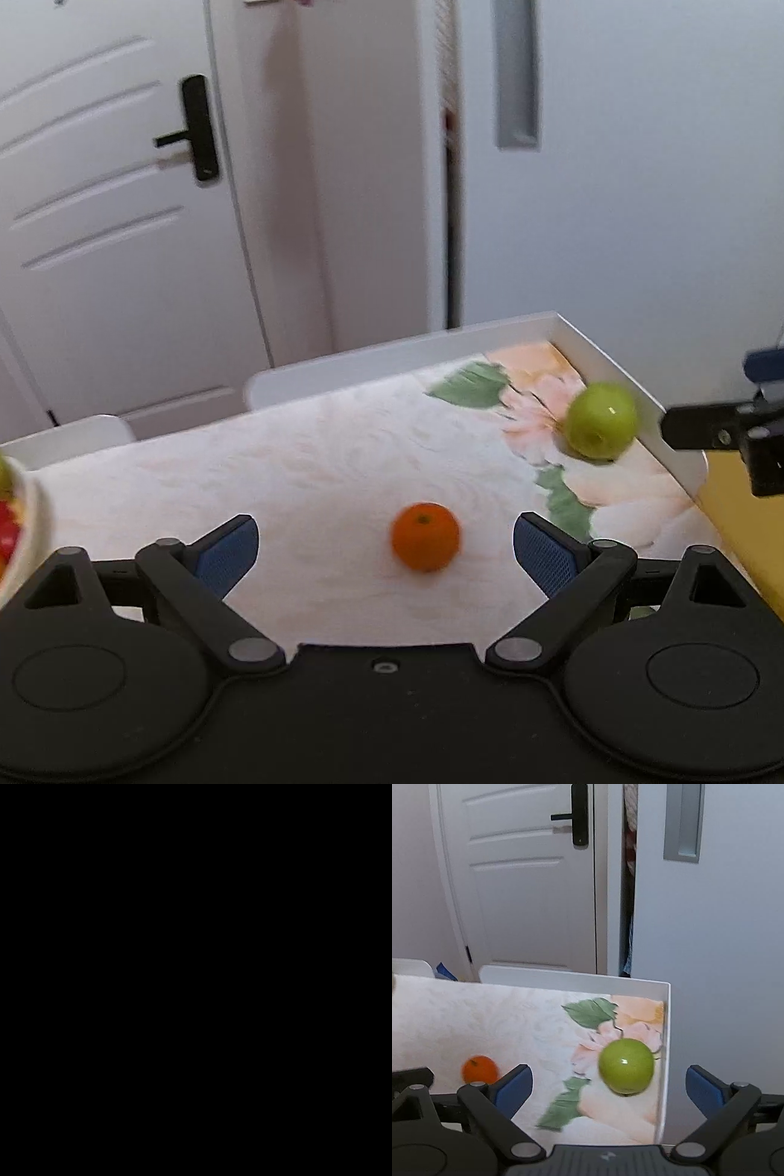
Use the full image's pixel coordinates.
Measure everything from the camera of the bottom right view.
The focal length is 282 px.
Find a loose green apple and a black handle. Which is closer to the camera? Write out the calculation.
Loose green apple: pixel (626, 1066), depth ≈ 23.8 cm
Black handle: pixel (578, 816), depth ≈ 92.8 cm
Depths: 23.8 < 92.8
Answer: loose green apple
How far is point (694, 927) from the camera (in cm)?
36.6
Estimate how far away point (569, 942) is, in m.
1.324
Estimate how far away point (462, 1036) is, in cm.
32.1
